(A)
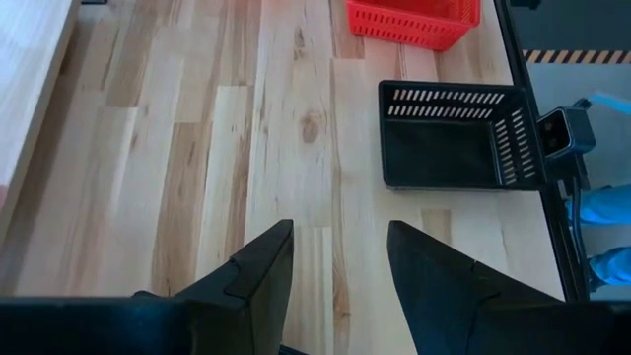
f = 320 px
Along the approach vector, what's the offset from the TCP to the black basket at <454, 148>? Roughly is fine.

~258 mm

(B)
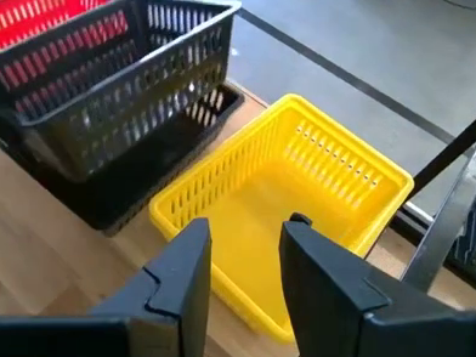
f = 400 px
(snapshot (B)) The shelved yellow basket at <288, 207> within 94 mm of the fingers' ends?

no

